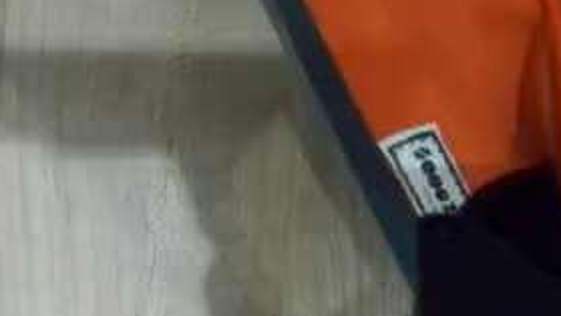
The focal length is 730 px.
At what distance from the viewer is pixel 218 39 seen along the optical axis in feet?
0.846

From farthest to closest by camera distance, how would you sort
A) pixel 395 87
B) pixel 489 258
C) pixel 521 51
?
1. pixel 395 87
2. pixel 521 51
3. pixel 489 258

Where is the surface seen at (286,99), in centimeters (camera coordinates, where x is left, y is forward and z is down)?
(-0.3, 26.1, -2.1)

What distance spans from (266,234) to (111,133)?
6.1 centimetres

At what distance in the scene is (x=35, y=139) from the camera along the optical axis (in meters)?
0.249

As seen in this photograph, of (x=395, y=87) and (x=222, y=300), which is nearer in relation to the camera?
(x=395, y=87)

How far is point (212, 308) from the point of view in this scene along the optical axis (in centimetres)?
25.6

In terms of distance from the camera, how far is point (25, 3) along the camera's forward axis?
25.0cm

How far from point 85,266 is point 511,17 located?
0.157 meters

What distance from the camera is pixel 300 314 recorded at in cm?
26.0

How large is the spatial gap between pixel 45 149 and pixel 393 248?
0.119 meters

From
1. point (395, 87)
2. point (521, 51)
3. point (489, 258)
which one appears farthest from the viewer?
point (395, 87)

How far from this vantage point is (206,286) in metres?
0.256

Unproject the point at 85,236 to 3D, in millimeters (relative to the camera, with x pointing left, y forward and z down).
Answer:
(62, 251, 25)

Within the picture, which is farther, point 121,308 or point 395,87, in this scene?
point 121,308

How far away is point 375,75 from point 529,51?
5.1 centimetres

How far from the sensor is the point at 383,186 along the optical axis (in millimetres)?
245

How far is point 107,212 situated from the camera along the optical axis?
0.827ft

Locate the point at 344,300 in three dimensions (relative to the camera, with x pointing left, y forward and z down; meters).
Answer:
(-0.023, 0.262, 0.051)

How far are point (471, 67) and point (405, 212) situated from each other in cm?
6.2

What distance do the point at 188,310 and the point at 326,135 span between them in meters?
0.075

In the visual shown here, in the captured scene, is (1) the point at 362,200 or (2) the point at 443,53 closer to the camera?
(2) the point at 443,53

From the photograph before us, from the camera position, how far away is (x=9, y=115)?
249 mm
